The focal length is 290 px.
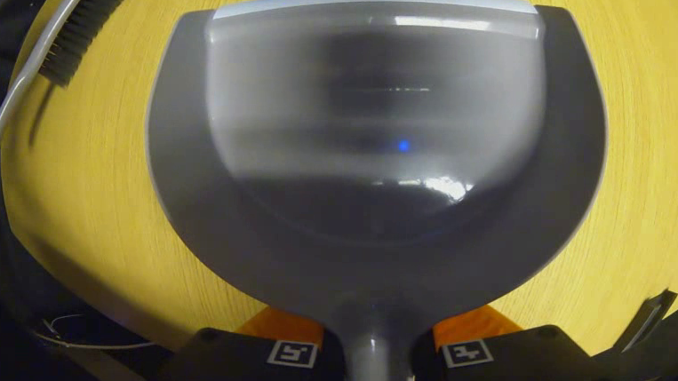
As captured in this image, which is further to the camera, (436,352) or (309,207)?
(309,207)

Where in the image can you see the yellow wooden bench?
(655, 115)

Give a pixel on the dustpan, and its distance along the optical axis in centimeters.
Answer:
[374,132], 13.1 centimeters

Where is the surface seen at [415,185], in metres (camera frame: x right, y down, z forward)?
(0.037, -0.002, 0.133)

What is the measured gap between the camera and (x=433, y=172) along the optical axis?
0.430 feet

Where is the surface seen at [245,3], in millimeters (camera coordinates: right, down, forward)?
(-57, -115, 121)

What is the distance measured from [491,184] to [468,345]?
0.297 feet

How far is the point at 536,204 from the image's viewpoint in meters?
0.109

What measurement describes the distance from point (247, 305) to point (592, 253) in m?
0.226

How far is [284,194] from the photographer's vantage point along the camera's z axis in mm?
144

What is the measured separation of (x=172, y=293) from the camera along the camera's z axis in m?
0.173

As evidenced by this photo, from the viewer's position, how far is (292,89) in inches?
5.21

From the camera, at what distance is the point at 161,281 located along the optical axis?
17.3cm

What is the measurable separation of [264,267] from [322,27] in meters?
0.134

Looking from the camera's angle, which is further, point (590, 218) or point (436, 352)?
point (590, 218)

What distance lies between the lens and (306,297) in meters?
0.112

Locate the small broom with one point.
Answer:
[61, 35]

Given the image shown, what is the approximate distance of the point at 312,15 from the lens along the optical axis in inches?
4.68

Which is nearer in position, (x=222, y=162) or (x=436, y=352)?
(x=436, y=352)
